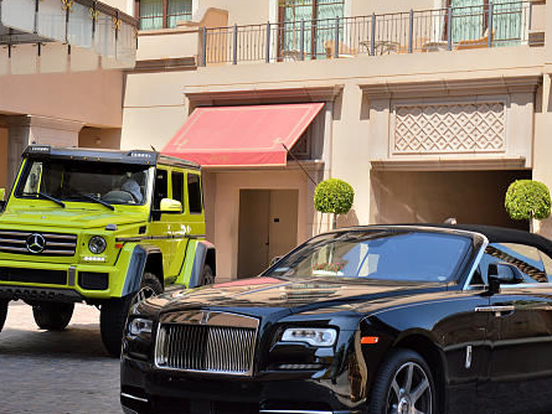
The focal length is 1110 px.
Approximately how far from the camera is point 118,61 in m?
24.7

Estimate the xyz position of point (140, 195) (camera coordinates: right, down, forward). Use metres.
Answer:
(-1.60, -0.14, 13.20)

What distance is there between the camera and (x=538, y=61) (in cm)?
2401

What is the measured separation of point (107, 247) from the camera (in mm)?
12079

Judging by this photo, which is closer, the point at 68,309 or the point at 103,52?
the point at 68,309

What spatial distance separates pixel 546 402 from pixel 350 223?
1860 centimetres

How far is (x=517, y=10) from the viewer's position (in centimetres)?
2525

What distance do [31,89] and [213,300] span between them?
2070cm

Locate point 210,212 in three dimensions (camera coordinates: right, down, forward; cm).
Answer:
(-174, 15, 2941)

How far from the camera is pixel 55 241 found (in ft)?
39.7

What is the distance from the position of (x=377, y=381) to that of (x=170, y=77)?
23032 mm

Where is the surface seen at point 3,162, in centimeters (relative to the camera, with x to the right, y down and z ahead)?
(-771, -124, 3148)

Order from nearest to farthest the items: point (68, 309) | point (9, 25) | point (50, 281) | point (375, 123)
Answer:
point (50, 281) → point (68, 309) → point (9, 25) → point (375, 123)

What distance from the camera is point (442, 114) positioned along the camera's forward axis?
2504cm

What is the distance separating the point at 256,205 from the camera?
100.0 ft

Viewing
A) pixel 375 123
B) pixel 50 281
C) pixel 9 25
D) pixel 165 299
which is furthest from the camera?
pixel 375 123

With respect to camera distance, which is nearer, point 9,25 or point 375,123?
point 9,25

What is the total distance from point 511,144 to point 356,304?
1800cm

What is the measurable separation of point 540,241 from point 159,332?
327cm

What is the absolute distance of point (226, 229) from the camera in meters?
29.1

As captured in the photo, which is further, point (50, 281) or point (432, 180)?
point (432, 180)

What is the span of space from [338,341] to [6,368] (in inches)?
225

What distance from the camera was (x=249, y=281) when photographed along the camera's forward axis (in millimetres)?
8075
